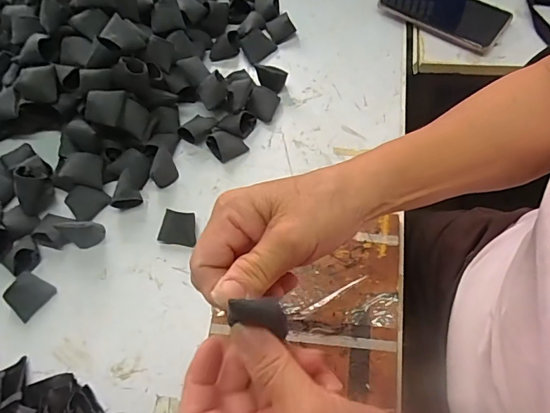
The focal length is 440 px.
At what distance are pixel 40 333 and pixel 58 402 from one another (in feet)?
0.258

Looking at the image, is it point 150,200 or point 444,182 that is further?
point 150,200

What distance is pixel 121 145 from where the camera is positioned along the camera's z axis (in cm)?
53.1

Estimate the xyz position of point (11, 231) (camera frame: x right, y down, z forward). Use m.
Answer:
(-0.290, 0.028, 0.510)

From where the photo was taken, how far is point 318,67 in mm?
565

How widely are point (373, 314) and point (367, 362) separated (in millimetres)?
45

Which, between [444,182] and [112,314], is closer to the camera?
[444,182]

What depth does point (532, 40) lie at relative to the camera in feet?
1.764

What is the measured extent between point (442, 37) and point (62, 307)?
55.3 cm

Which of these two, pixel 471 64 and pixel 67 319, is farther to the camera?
pixel 471 64

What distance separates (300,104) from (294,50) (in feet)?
0.288

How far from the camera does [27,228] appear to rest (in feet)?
1.687

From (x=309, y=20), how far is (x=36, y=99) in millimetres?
359

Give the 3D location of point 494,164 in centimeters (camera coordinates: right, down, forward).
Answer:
(15.2, -2.9, 29.3)

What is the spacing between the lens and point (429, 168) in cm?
27.6

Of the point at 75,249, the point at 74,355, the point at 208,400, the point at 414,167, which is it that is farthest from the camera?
the point at 75,249

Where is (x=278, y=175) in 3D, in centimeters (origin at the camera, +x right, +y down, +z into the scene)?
(0.5, -3.6, 51.7)

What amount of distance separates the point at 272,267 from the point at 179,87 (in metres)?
0.381

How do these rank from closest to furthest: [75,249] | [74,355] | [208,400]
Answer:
[208,400] → [74,355] → [75,249]

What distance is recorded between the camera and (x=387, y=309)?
1.378 feet

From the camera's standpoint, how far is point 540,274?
25.7 cm

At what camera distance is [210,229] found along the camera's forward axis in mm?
235

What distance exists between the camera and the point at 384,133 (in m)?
0.518
